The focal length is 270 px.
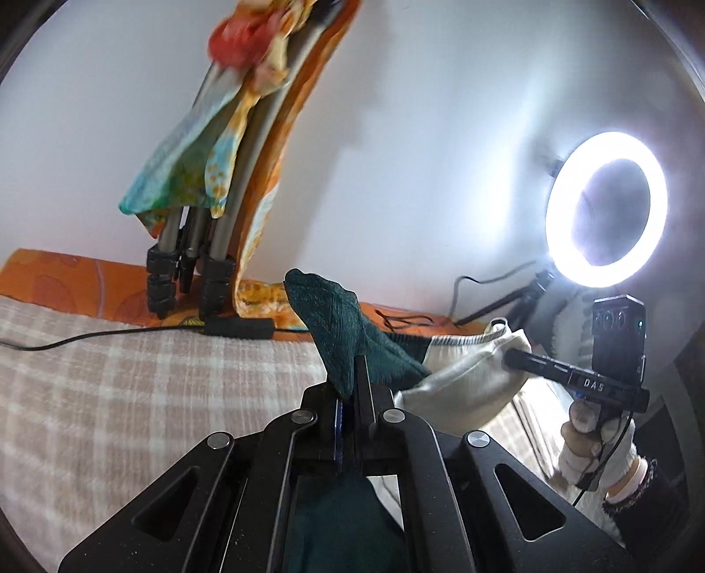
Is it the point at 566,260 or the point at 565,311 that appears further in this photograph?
the point at 565,311

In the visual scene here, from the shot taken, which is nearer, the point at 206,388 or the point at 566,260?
the point at 206,388

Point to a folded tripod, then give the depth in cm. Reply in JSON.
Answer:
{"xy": [190, 265], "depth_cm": 19.7}

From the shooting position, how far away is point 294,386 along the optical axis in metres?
0.25

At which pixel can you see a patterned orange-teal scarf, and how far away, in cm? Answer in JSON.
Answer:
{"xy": [198, 168], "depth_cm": 14.6}

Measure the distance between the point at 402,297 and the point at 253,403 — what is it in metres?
0.26

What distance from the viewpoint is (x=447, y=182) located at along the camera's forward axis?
0.888ft

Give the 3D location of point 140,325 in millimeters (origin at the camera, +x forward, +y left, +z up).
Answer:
(192, 186, -28)

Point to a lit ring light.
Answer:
(606,201)

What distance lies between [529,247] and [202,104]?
0.44 metres

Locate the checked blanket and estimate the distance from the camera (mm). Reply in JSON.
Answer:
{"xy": [132, 375], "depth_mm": 169}

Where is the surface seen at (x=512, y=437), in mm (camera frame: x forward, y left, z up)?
(306, -242, -211)

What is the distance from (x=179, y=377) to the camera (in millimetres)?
196

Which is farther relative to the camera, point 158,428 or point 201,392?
point 201,392

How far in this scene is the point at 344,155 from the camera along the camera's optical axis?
229mm

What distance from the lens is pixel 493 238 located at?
34.4 cm

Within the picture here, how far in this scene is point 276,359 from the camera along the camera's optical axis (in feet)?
0.86

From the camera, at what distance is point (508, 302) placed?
1.244ft

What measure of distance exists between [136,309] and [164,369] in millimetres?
62

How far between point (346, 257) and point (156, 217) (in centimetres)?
21.7

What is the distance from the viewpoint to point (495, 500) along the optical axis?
41mm
